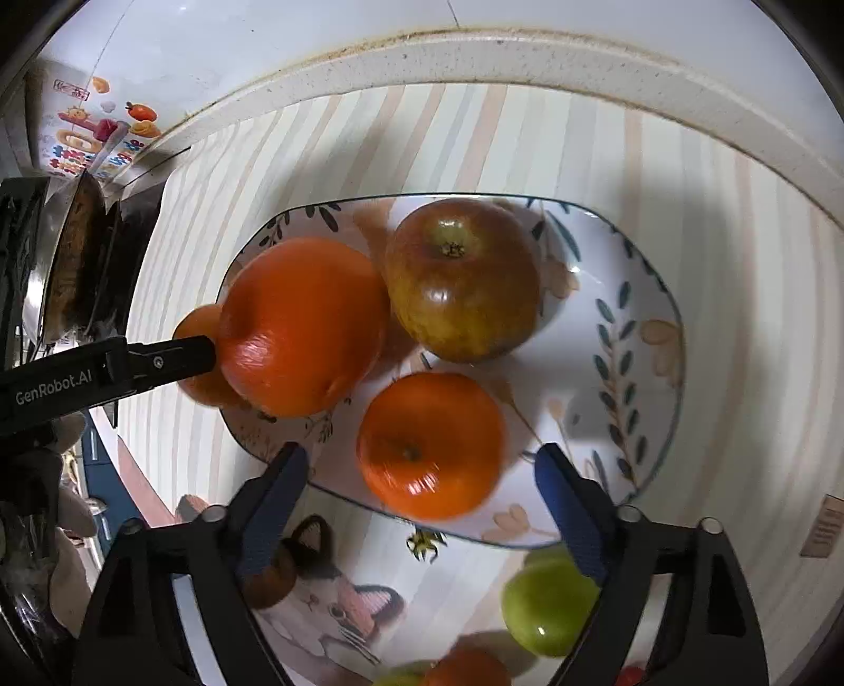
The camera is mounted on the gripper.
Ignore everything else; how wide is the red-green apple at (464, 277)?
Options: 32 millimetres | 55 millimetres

55 millimetres

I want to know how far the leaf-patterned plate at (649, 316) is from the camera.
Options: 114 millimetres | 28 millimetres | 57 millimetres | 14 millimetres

114 millimetres

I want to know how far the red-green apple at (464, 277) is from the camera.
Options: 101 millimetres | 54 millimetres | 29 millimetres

101 millimetres

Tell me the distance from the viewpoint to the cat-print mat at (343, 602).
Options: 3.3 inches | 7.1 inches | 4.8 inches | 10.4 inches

7.1 inches

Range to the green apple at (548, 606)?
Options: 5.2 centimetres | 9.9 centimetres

9.9 centimetres

